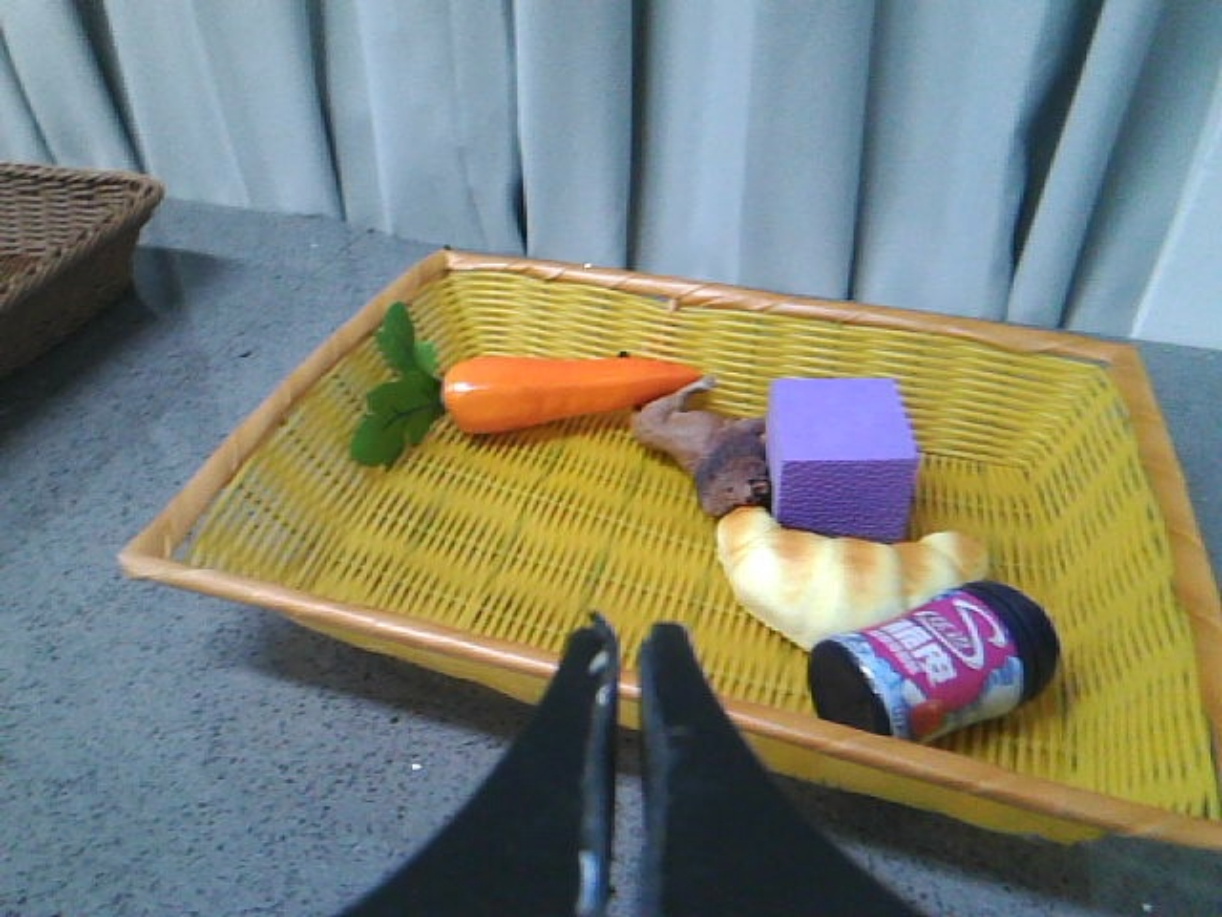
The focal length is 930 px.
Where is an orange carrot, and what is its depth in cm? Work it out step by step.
Pixel: (489, 392)
Edges: (443, 394), (665, 394)
Size in pixels = 665 − 443 = 222 px
True size ≈ 11.8 cm
Depth = focal length × true size / size in pixels = 930 × 11.8 / 222 = 49.4 cm
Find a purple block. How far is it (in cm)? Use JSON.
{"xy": [842, 447], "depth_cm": 41.3}
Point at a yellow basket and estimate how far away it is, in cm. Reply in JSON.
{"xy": [455, 562], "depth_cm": 43.5}
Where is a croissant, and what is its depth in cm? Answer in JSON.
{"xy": [812, 587], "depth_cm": 37.8}
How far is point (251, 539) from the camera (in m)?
0.395
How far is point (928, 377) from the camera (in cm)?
49.5
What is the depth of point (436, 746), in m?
0.363
